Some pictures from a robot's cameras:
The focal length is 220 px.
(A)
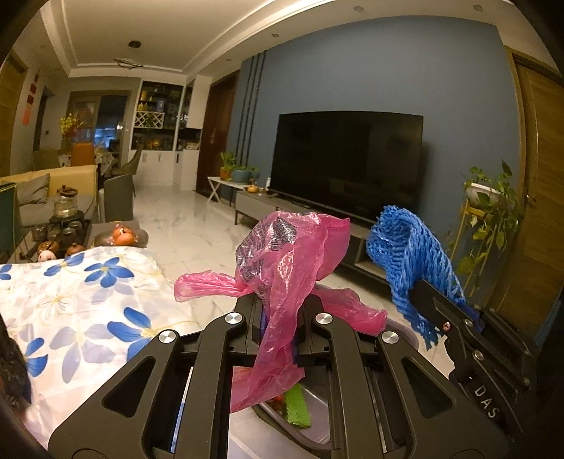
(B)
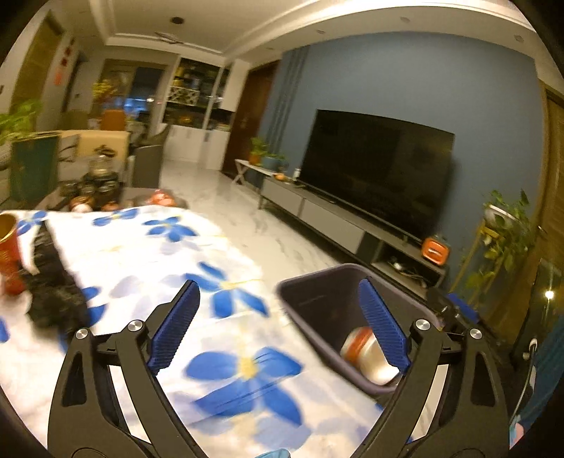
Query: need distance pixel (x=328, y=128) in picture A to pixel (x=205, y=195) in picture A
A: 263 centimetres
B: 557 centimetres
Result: A
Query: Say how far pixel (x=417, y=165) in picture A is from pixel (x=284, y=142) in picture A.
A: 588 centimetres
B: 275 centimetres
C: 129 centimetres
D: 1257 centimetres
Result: C
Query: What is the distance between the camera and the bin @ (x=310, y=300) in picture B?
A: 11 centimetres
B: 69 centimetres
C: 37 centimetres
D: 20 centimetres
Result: C
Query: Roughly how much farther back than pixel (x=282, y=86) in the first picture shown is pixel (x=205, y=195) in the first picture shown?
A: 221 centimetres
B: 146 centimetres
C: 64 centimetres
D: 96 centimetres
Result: B
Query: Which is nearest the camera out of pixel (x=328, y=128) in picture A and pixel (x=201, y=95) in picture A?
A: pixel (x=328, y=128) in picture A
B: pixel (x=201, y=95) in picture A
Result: A
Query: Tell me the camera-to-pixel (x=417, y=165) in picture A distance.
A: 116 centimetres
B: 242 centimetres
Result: A
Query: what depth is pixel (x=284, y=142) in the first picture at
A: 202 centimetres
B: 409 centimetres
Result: A
